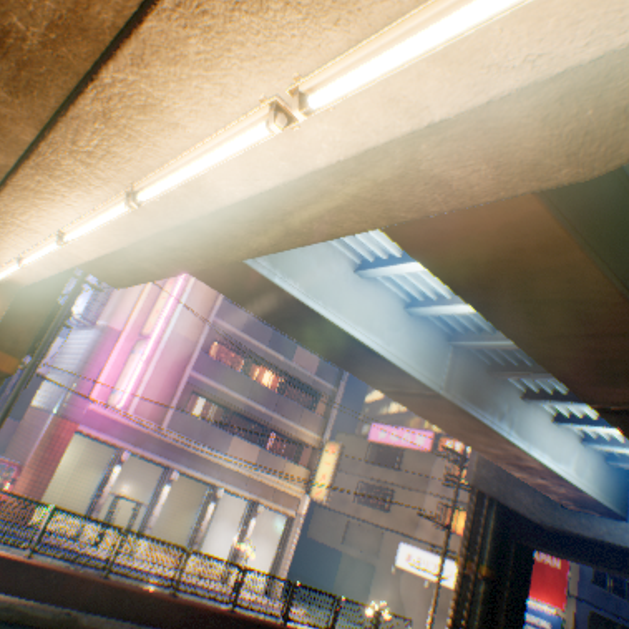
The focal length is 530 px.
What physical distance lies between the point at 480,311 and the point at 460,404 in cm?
578

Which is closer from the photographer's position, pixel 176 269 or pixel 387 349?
pixel 176 269

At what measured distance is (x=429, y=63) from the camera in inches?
102

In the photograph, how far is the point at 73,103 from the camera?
3.89 metres

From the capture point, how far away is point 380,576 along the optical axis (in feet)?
127

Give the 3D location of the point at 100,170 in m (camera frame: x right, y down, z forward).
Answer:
(-2.03, -1.38, 4.79)

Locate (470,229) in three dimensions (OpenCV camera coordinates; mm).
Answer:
(1855, -1049, 6407)

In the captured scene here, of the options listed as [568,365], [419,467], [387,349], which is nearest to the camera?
[568,365]

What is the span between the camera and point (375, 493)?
1694 inches

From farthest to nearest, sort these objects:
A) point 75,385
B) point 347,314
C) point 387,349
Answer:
point 75,385
point 387,349
point 347,314

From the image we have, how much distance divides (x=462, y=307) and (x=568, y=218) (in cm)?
541

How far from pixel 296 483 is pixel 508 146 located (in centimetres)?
3061

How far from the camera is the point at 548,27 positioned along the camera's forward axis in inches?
87.6

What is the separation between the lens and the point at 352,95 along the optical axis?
2936mm

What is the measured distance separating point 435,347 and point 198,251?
736 cm

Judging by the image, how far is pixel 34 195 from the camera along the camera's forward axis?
5.91m

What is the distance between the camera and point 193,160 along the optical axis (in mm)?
4075

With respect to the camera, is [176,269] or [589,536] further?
[589,536]

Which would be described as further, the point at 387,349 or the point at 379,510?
the point at 379,510

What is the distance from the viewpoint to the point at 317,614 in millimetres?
33279

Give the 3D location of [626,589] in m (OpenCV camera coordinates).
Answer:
(20.35, 17.74, 38.53)

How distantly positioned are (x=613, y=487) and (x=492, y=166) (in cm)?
1802

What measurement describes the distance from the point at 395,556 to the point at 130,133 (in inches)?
1537
